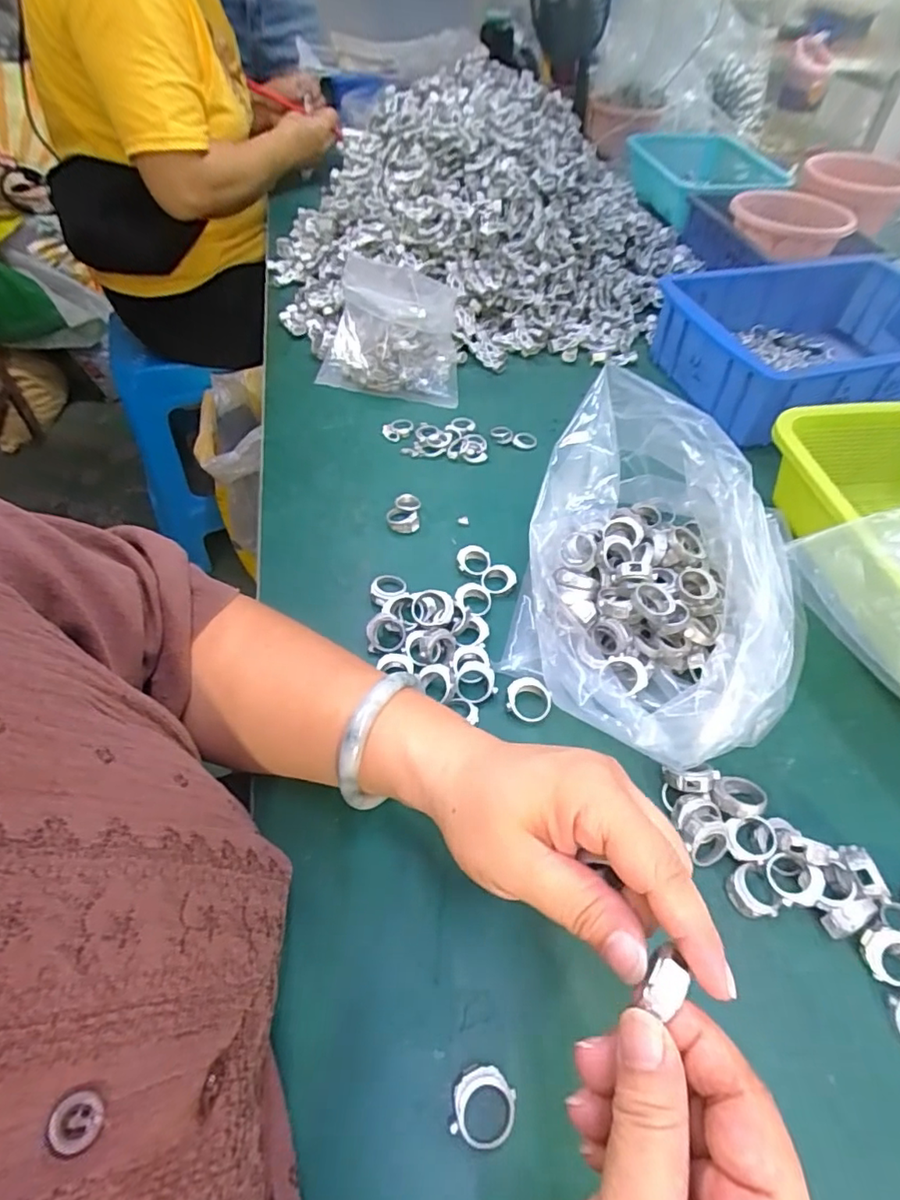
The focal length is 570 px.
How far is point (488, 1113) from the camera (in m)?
0.235
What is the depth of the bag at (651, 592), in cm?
36.3
